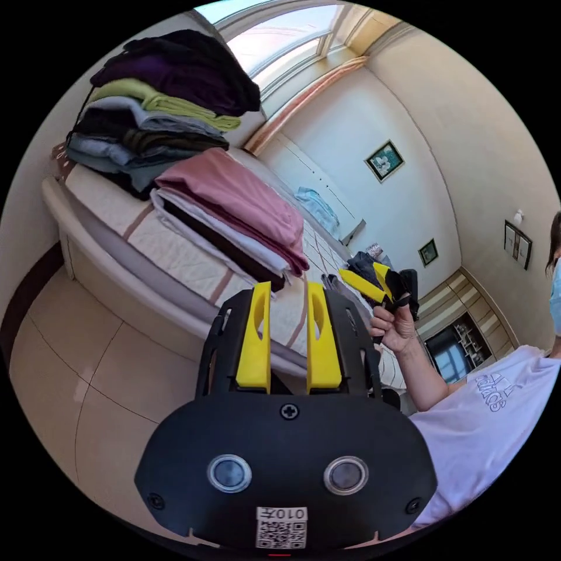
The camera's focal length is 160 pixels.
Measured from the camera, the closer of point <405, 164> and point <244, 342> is point <244, 342>.
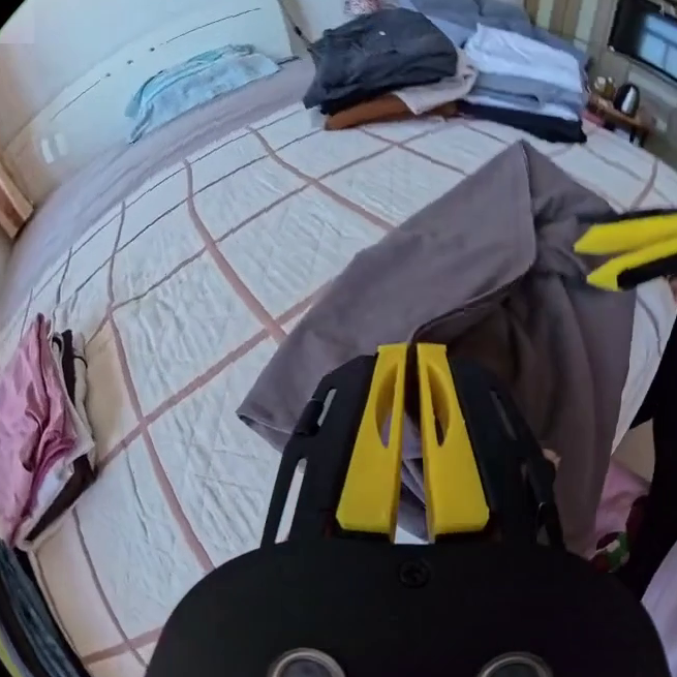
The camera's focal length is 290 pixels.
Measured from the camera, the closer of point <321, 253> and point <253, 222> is point <321, 253>.
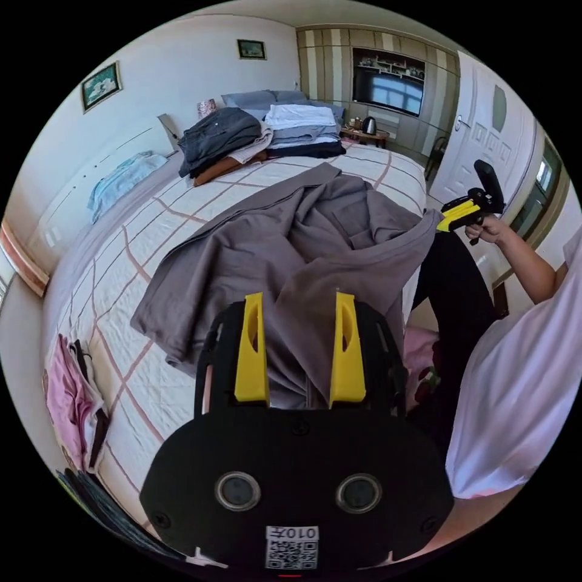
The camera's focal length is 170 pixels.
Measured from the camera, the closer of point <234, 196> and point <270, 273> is point <270, 273>.
